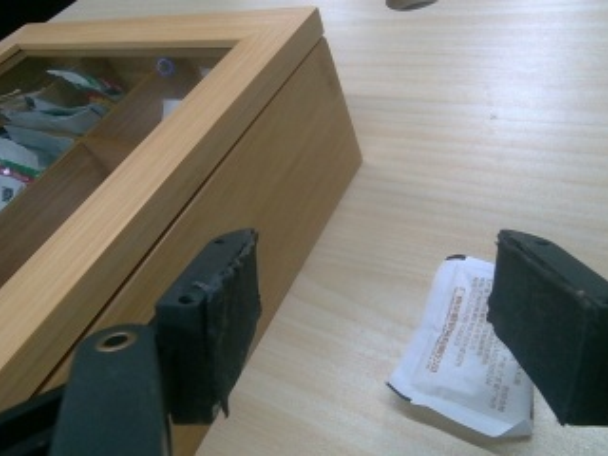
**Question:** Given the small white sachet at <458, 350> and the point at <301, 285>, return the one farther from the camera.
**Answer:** the point at <301, 285>

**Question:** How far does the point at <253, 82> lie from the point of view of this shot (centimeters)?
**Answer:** 14.9 centimeters

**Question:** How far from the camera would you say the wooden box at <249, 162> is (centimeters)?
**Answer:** 15.3 centimeters

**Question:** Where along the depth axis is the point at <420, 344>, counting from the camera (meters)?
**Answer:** 0.152 meters

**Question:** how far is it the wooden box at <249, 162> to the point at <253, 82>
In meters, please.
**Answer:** 0.028 meters

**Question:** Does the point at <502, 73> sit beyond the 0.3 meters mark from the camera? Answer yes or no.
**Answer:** no

